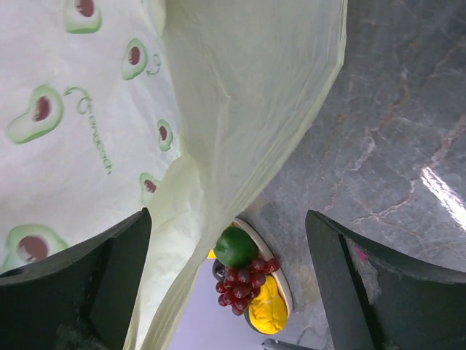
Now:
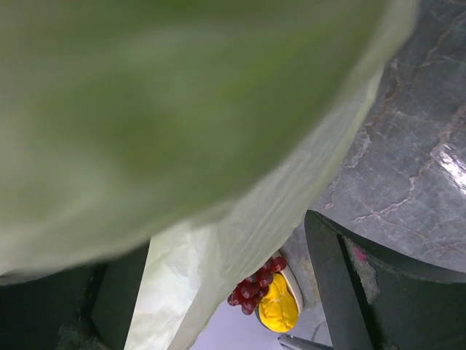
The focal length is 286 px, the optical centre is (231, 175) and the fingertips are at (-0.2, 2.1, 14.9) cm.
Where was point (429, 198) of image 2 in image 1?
[428, 200]
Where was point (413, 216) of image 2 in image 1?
[411, 217]
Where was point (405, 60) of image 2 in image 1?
[415, 70]
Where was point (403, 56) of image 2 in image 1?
[413, 67]
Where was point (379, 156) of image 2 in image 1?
[383, 160]
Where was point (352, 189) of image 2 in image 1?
[353, 191]
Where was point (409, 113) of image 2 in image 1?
[414, 120]
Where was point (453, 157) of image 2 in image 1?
[452, 161]
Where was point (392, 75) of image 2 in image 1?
[400, 84]
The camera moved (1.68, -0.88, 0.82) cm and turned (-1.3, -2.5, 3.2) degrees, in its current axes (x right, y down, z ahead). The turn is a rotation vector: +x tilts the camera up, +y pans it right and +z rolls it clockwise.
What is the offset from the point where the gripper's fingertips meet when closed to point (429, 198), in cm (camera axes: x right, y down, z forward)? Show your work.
Same point in image 1: (428, 200)
Lens distortion: small
Corrected for the turn = (428, 200) rotated by (1.3, 2.5, -3.2) degrees = (448, 182)
Parallax in x = 448 - 429 = 19 px
Pixels from centre = 448 - 231 = 217 px
Depth = (focal length · move right - pixels from centre · move ahead) / parallax = (286 · 1.68 - 217 · 0.82) / 19 = (480.48 - 177.94) / 19 = 302.54 / 19 = 15.9 cm
Right of the camera ≈ 11.2 cm
Down from the camera ≈ 1.3 cm
From the fingertips = (right, down, depth) - fingertips = (11.2, 1.3, 15.9) - (-0.2, 2.1, 14.9) = (11.4, -0.8, 1.0) cm
Between the fingers? no
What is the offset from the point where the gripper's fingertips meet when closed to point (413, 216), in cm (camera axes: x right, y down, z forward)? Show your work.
Same point in image 1: (411, 217)
Lens distortion: small
Corrected for the turn = (411, 217) rotated by (1.3, 2.5, -3.2) degrees = (430, 201)
Parallax in x = 430 - 413 = 17 px
Pixels from centre = 430 - 231 = 199 px
Depth = (focal length · move right - pixels from centre · move ahead) / parallax = (286 · 1.68 - 199 · 0.82) / 17 = (480.48 - 163.18) / 17 = 317.3 / 17 = 18.7 cm
Right of the camera ≈ 12.1 cm
Down from the camera ≈ 2.7 cm
From the fingertips = (right, down, depth) - fingertips = (12.1, 2.7, 18.7) - (-0.2, 2.1, 14.9) = (12.3, 0.6, 3.8) cm
Between the fingers? no
